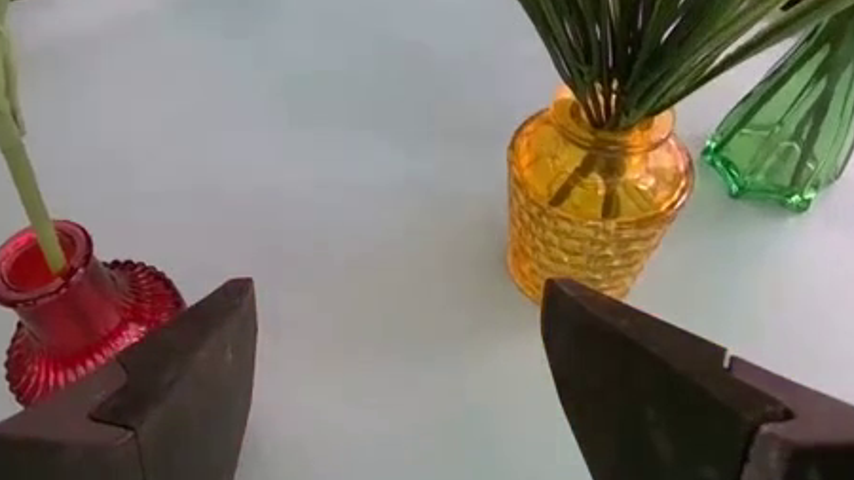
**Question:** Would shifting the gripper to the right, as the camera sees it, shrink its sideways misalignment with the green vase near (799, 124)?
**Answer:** yes

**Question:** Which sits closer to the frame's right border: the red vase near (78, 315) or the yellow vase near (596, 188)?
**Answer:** the yellow vase

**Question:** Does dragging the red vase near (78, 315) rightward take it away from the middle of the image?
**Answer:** no

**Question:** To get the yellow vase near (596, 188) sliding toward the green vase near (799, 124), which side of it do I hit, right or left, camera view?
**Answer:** left

